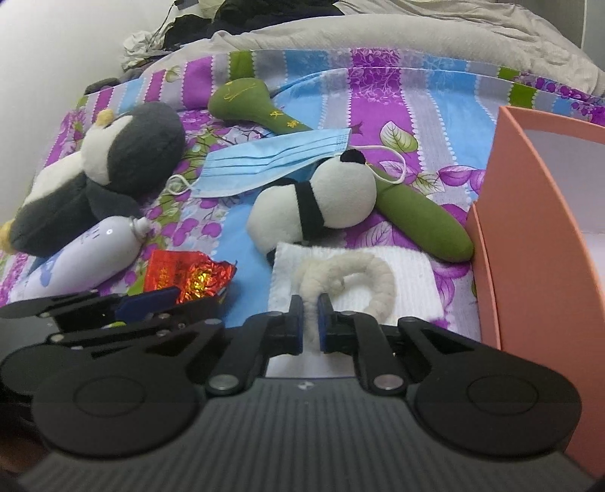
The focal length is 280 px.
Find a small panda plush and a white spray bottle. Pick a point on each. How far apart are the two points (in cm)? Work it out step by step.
Small panda plush: pixel (290, 212), depth ≈ 20.6 cm
White spray bottle: pixel (110, 245), depth ≈ 24.4 cm
Difference in the image plane ≈ 19.8 cm
Depth difference = 24.4 − 20.6 = 3.8 cm
Straight-line distance = √(difference in the image plane² + depth difference²) = √(19.8² + 3.8²) = 20.2 cm
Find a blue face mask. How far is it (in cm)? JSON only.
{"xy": [240, 168], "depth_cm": 29.4}
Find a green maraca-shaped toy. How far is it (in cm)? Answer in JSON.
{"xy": [242, 98], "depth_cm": 37.9}
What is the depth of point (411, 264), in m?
0.19
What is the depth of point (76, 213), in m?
0.27
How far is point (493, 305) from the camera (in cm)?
14.5
